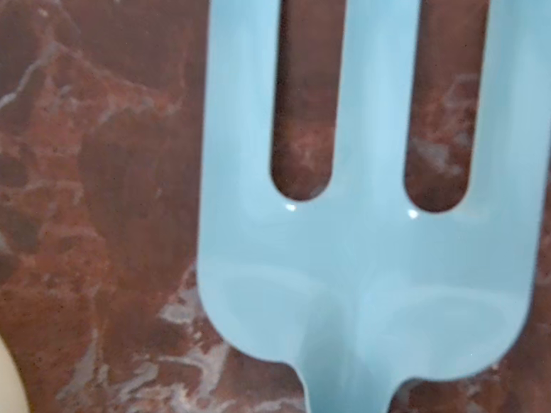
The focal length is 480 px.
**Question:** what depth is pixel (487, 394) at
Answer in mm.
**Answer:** 93 mm

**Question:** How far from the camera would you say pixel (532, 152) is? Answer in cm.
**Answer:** 8.5 cm

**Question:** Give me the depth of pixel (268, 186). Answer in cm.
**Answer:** 9.6 cm

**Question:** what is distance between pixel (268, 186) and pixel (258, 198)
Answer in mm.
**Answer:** 3 mm

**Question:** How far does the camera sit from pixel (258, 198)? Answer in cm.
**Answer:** 9.6 cm

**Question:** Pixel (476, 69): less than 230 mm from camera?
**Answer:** yes

